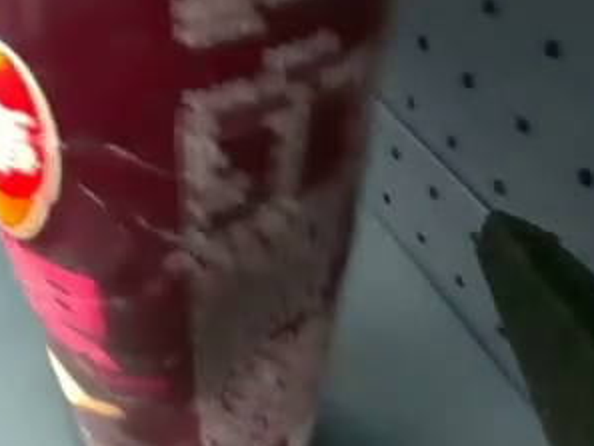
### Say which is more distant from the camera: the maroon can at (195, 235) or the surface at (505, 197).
the surface at (505, 197)

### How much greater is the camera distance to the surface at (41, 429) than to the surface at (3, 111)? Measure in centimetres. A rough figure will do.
14 cm

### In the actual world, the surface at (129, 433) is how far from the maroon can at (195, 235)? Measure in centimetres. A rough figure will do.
6 cm

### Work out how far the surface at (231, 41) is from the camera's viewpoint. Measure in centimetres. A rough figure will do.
8 cm

